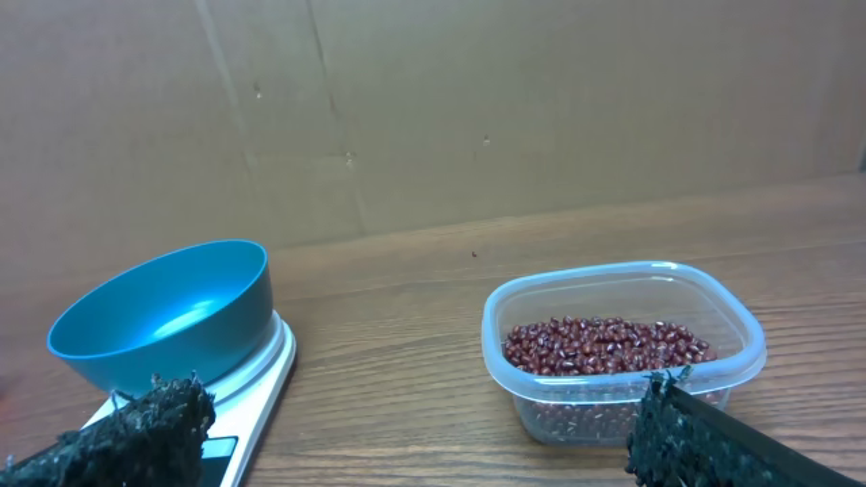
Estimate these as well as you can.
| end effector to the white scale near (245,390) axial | 196 millimetres. |
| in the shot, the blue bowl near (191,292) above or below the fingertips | Above. |
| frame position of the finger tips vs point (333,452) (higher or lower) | Higher. |
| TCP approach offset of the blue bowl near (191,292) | 298 millimetres. |
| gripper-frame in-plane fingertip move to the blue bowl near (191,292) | 237 millimetres left, then 154 millimetres down. |
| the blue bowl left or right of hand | Left. |
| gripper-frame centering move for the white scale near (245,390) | 148 millimetres left, then 182 millimetres down. |
